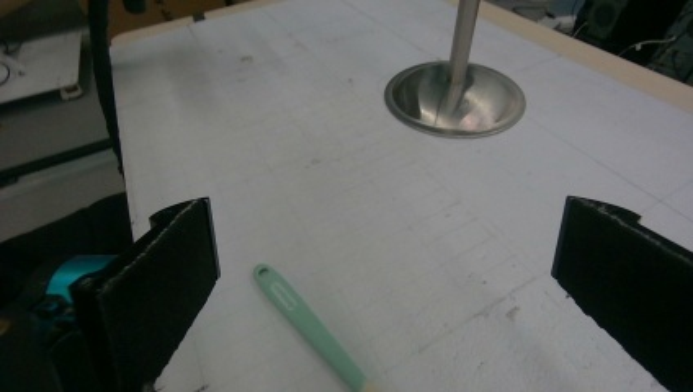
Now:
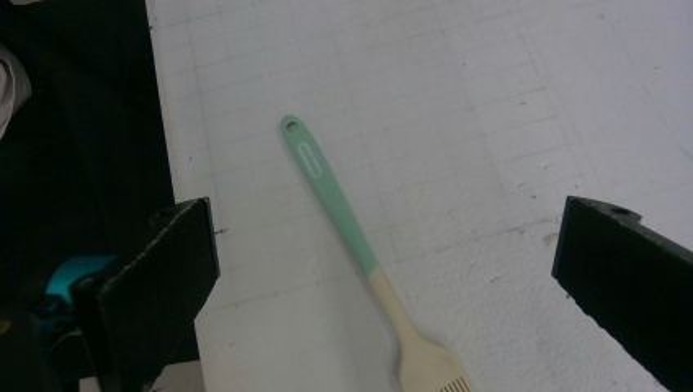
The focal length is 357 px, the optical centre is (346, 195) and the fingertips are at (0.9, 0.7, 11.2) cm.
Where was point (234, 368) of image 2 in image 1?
out of view
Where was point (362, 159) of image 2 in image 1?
[330, 286]
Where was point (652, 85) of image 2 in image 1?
[532, 184]
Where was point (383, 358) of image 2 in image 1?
out of view
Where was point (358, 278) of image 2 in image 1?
out of view
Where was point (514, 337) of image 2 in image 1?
out of view
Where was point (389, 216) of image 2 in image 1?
[366, 330]
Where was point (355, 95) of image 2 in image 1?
[314, 238]
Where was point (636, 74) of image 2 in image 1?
[518, 179]
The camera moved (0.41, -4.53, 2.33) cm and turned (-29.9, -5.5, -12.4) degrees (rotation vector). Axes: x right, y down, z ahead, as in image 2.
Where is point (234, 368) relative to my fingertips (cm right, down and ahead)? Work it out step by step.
In image 1: out of view, so can't triangulate
Estimated depth ~ 19.4 cm
Right of the camera = (x - centre x) * depth / focal length = (234 - 346) * 19.4 / 357 = -6.1 cm
Down from the camera = (y - centre y) * depth / focal length = (368 - 195) * 19.4 / 357 = 9.4 cm
From the fingertips = (right, down, depth) - fingertips = (-6.1, 9.4, 19.4) - (0.9, 0.7, 11.2) = (-7.0, 8.7, 8.2) cm
Is that point where the fingertips would close? no
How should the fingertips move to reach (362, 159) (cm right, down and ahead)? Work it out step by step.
In image 1: (330, 286)
Lens distortion: small
With the camera's turn undone = (330, 286) rotated by (29.9, 5.5, 12.4) degrees = (366, 95)
Parallax in y = 95 - 159 = -64 px
Pixels from centre = 95 - 195 = -100 px
Depth = (focal length * move down - pixels from centre * move ahead) / parallax = (357 * (-4.53) - (-100) * 2.33) / (-64) = (-1617.21 - (-233)) / (-64) = -1384.21 / (-64) = 21.6 cm
Right of the camera = (x - centre x) * depth / focal length = (362 - 346) * 21.6 / 357 = 1.0 cm
Down from the camera = (y - centre y) * depth / focal length = (159 - 195) * 21.6 / 357 = -2.2 cm
From the fingertips = (right, down, depth) - fingertips = (1.0, -2.2, 21.6) - (0.9, 0.7, 11.2) = (0.1, -2.9, 10.4) cm
Is that point where the fingertips would close? no
